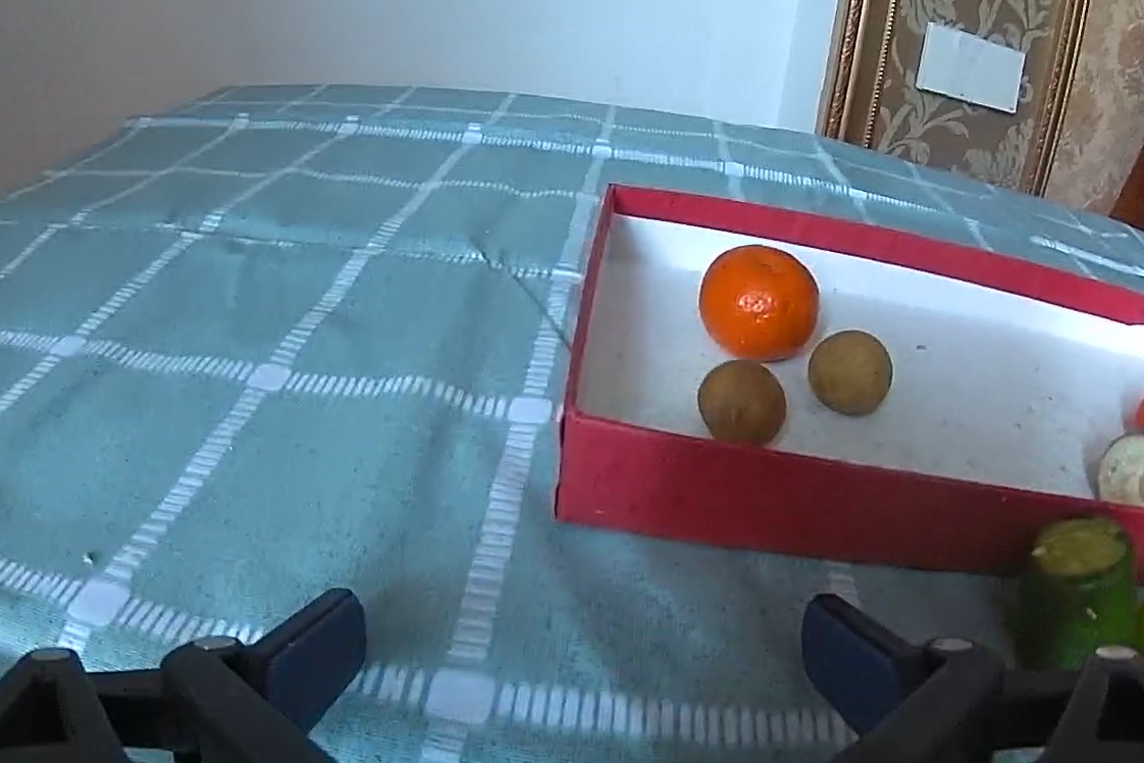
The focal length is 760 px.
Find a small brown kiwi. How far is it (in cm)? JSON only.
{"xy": [738, 401], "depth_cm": 21.5}
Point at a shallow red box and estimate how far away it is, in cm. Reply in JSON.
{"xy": [1022, 368], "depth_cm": 30.1}
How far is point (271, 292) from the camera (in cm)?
28.5
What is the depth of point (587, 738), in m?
0.144
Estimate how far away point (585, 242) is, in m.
0.355
